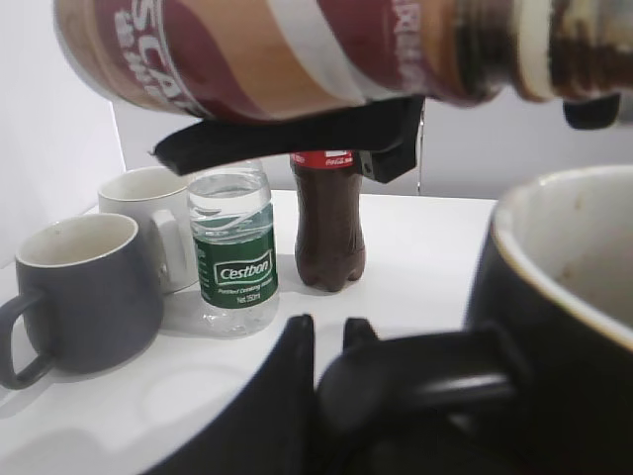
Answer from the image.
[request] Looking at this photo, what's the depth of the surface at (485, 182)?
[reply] 24.2 inches
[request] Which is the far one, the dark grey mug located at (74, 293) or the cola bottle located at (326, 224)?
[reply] the cola bottle
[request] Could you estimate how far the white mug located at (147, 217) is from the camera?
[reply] 15.2 inches
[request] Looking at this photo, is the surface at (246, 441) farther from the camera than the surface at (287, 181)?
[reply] no
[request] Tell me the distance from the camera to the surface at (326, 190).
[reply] 15.0 inches
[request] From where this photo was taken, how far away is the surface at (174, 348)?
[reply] 14.0 inches
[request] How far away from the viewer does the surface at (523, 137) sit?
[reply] 22.9 inches
